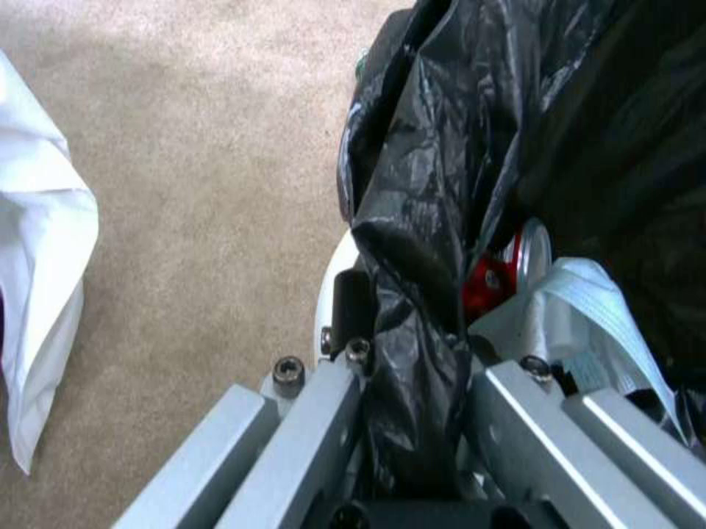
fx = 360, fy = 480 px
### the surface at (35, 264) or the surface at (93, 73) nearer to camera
the surface at (35, 264)

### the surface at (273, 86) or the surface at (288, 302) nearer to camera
the surface at (288, 302)

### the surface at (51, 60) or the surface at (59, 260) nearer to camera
the surface at (59, 260)

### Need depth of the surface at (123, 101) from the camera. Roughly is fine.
68 cm

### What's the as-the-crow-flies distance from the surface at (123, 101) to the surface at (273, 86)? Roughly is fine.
28 cm

